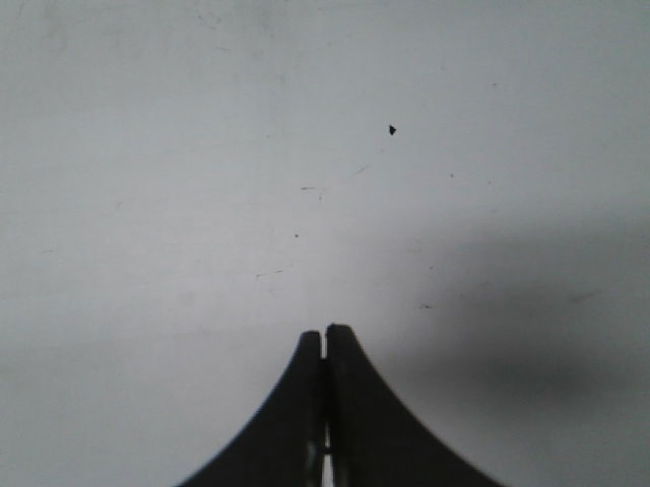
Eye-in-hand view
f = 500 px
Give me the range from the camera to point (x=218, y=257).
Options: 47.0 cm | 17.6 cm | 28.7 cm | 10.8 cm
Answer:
28.7 cm
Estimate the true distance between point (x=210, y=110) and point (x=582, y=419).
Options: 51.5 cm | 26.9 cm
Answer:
26.9 cm
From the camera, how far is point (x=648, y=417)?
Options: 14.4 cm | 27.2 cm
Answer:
27.2 cm
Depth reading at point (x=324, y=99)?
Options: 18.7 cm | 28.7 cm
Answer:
28.7 cm
